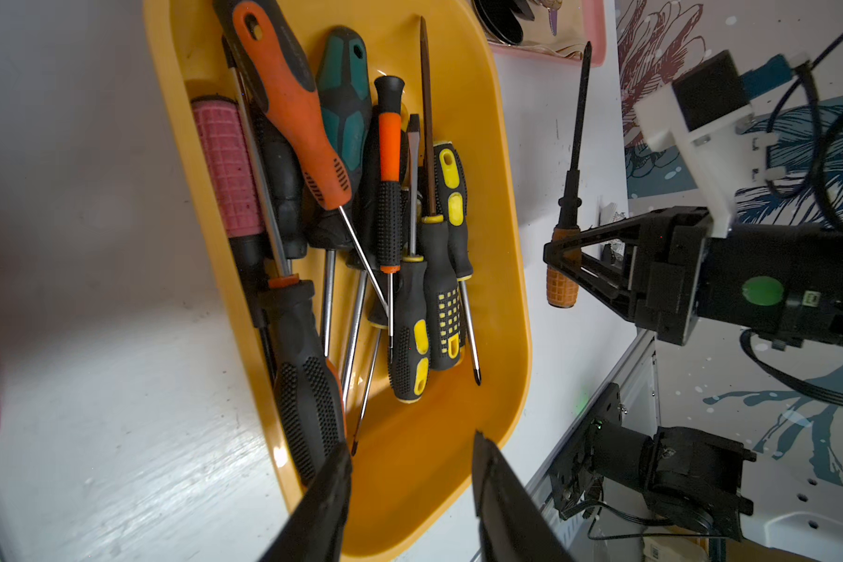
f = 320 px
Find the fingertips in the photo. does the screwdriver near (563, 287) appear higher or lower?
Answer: Higher.
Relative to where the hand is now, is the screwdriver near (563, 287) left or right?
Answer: Right.
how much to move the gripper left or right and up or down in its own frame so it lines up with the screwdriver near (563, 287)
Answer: Right by 0.117 m, down by 0.030 m.
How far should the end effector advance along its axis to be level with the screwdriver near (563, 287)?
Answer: Approx. 0.152 m.
